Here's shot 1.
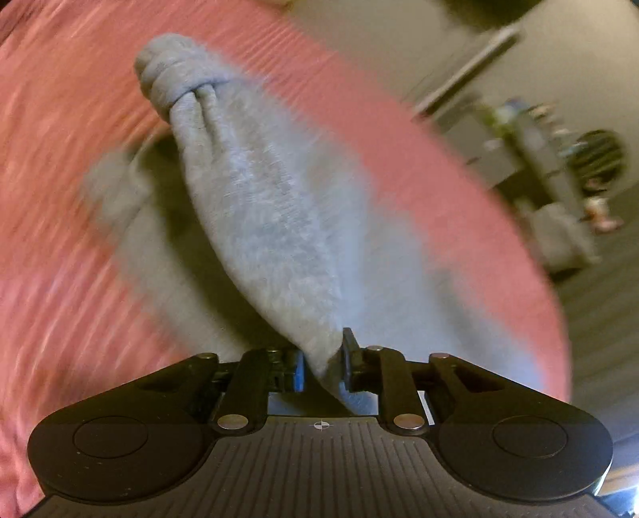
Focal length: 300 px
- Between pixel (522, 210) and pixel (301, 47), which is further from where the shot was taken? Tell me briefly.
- Looks like pixel (522, 210).
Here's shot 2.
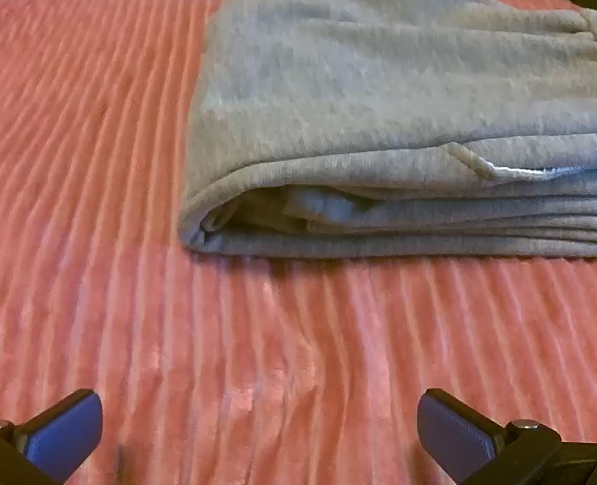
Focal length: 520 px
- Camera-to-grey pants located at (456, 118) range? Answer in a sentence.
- It's about 0.8 feet away.
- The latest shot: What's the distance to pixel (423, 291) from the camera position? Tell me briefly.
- 0.9 feet from the camera.
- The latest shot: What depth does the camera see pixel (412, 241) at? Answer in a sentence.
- It's roughly 1.0 feet from the lens.
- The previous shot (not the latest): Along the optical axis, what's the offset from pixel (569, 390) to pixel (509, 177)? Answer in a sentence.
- Pixel (509, 177) is farther by 2.6 feet.
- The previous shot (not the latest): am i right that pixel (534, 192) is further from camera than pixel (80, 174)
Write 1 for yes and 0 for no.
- 1
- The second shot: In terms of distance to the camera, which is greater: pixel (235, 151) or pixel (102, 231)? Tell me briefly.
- pixel (102, 231)
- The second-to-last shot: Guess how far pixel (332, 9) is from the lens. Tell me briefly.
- 4.3 feet from the camera.
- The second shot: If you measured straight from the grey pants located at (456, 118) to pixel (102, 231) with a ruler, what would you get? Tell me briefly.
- approx 0.7 feet
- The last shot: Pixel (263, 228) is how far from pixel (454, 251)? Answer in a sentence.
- It comes to 0.4 feet.
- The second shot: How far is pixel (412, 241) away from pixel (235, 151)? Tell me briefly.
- approx 0.4 feet
